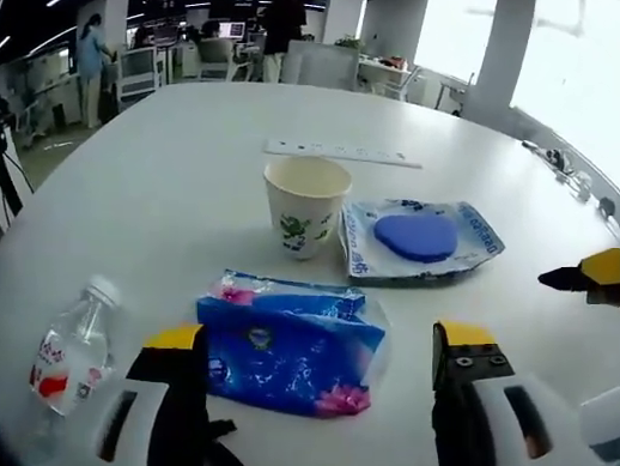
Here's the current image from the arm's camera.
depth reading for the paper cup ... 20 centimeters
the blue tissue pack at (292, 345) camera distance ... 16 centimeters
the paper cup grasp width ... 6 centimeters
